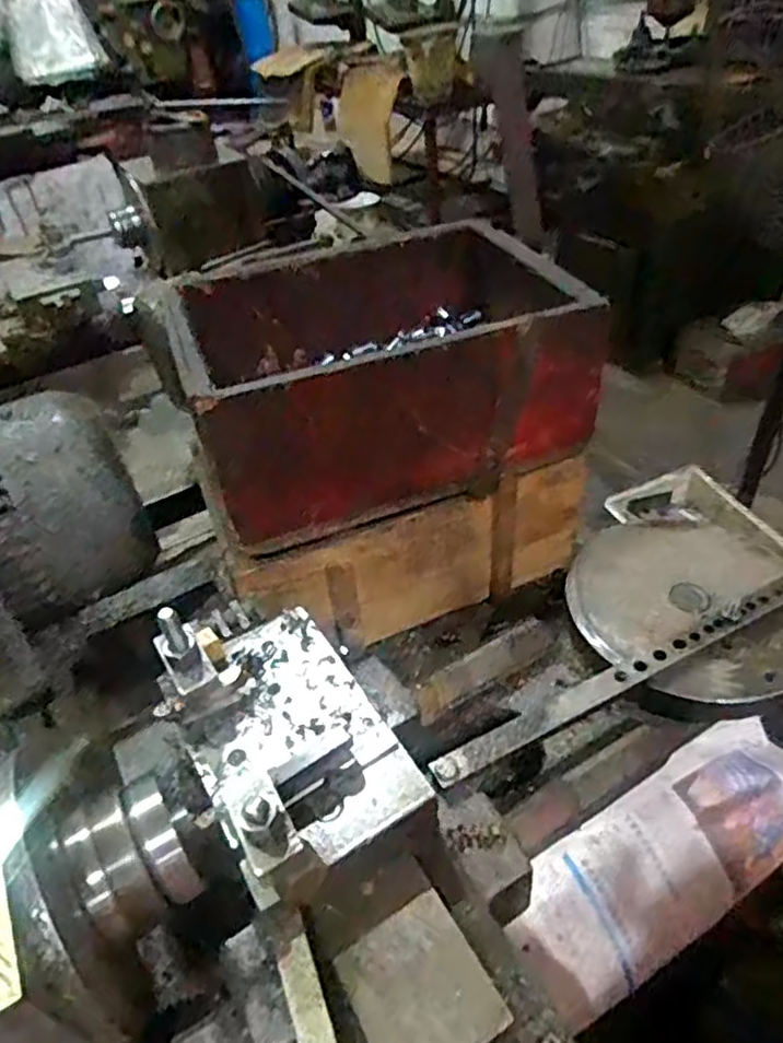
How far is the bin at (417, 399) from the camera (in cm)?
68.0
